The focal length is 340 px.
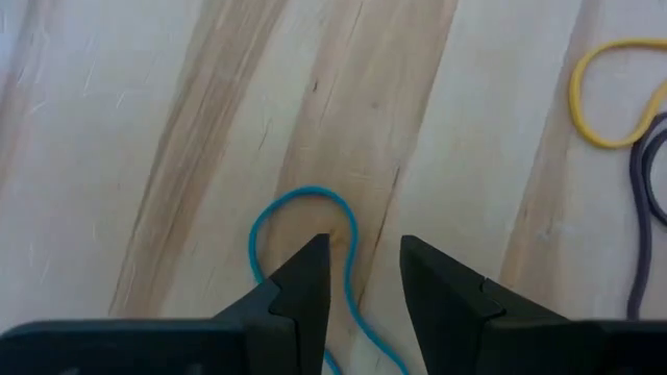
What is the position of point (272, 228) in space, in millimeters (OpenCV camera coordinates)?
(-23, 14, 121)

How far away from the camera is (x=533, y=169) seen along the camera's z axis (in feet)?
0.41

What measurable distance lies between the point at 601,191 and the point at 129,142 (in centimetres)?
17.4

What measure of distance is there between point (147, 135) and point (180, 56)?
0.100 ft

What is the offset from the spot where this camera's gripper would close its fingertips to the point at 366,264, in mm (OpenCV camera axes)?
(1, 8, 13)

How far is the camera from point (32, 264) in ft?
0.39

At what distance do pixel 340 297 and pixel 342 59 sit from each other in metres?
0.09

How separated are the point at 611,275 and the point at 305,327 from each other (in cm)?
12.6

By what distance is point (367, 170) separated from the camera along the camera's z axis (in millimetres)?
122

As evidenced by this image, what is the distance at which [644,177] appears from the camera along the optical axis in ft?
0.41

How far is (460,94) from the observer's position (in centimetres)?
12.3

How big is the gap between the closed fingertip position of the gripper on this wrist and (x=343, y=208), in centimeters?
1.9

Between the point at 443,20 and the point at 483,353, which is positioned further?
the point at 443,20

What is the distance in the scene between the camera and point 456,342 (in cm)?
6.8

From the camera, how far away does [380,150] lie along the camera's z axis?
0.401 feet

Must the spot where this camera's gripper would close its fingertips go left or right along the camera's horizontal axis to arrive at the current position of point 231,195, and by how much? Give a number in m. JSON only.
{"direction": "left", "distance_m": 0.047}

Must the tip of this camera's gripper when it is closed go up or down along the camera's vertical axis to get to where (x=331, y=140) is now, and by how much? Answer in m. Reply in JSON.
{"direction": "up", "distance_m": 0.037}

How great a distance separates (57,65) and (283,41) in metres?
0.08

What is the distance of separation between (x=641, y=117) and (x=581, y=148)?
0.085 feet

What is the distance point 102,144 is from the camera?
0.12 meters

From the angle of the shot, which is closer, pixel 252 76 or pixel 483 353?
pixel 483 353

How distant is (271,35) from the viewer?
12.0cm

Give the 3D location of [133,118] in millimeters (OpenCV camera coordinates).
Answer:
(-72, -26, 119)

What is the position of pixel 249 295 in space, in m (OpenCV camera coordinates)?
(-0.017, 0.021, 0.067)
